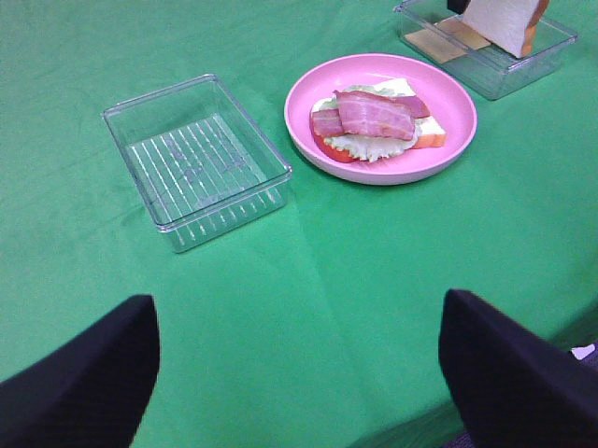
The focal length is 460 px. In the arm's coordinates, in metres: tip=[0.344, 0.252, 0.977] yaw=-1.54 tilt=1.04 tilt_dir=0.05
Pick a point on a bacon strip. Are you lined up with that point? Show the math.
Bacon strip: pixel (368, 114)
Where the gripper would land if lowered vertically: below the picture
Gap right in the picture: about 0.072 m
Gap up in the picture: about 0.313 m
Picture right, in the arm's axes = (cos(yaw), sin(yaw)) = (cos(-1.54), sin(-1.54)) = (0.031, -1.000)
Picture up, in the arm's axes = (-sin(yaw), cos(yaw)) = (1.000, 0.031)
Move = gap right * picture right + gap up * picture up = 0.072 * (0.031, -1.000) + 0.313 * (1.000, 0.031) = (0.315, -0.062) m
Goal = tip + move = (0.344, 0.252) + (0.315, -0.062) = (0.659, 0.190) m
Distance to move = sqrt(0.315^2 + (-0.062)^2) = 0.321 m
Lined up (within 0.02 m)? 0.321 >= 0.02, so no
